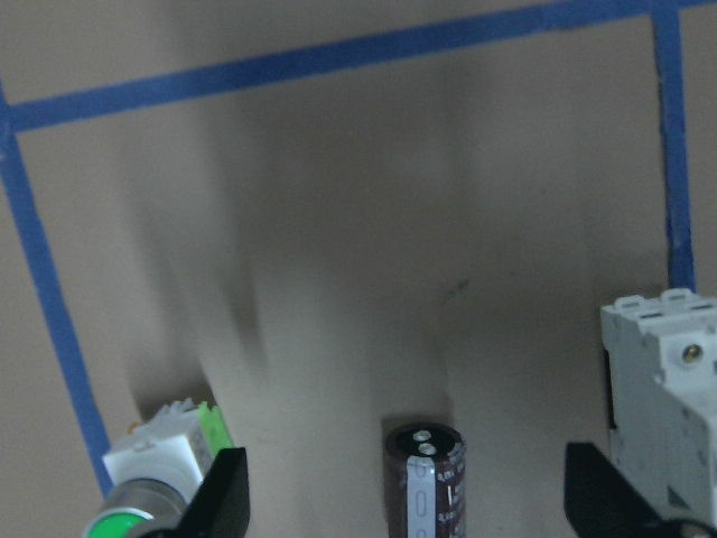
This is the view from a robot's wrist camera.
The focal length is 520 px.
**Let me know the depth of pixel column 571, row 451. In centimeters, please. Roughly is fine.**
14 centimeters.

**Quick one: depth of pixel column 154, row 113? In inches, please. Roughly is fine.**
7 inches.

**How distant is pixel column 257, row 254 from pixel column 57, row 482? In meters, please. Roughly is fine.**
0.13 meters.

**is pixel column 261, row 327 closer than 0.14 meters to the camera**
No.

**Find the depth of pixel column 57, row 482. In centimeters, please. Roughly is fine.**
22 centimeters.

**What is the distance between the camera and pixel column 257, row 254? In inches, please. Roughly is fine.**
8 inches.

